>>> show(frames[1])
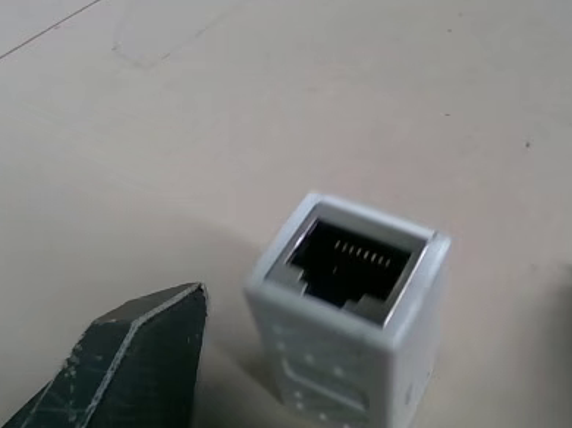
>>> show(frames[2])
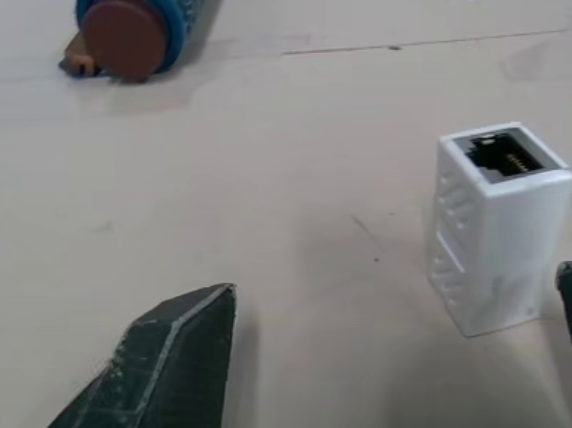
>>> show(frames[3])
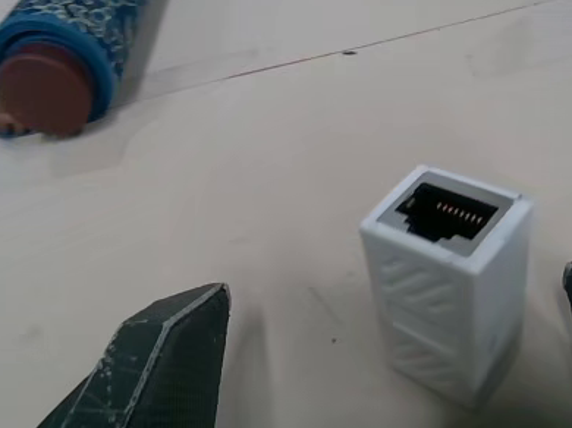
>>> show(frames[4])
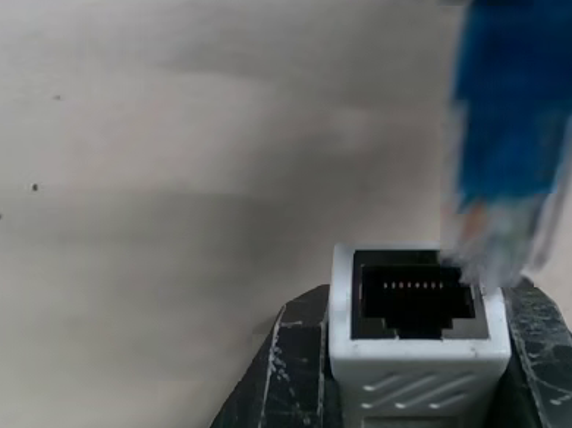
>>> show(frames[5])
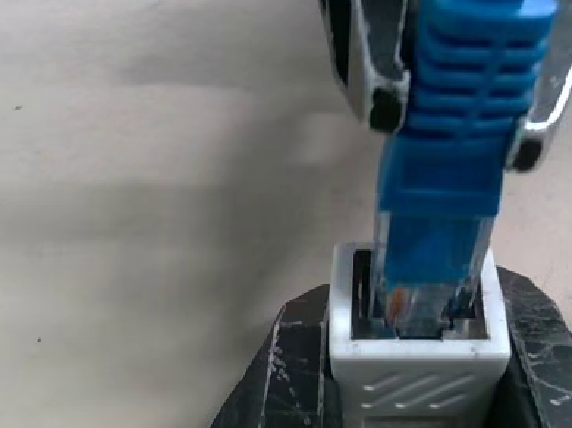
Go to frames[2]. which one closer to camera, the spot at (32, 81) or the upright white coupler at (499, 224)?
upright white coupler at (499, 224)

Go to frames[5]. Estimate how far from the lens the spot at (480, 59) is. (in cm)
5.1

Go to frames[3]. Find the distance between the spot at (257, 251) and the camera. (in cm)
12.9

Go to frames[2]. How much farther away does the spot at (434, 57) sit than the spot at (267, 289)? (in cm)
7.7

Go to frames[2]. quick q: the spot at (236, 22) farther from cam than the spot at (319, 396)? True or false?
true

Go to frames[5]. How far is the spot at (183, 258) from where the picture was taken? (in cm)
10.6

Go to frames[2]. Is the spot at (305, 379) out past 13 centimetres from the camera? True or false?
false

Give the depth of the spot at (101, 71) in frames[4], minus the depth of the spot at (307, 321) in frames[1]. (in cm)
8.6

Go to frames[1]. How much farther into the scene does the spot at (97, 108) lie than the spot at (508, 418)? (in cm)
6.8

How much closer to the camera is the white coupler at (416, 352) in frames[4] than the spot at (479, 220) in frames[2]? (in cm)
2.7

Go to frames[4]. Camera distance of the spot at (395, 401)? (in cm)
7.1

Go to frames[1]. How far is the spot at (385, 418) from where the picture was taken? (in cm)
7.3

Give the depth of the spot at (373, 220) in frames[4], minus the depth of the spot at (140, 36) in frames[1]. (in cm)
-6.1

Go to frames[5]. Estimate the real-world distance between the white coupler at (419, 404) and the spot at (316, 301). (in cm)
1.9

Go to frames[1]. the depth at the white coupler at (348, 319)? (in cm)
6.7

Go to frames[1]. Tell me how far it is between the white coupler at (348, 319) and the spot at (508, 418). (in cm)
3.8

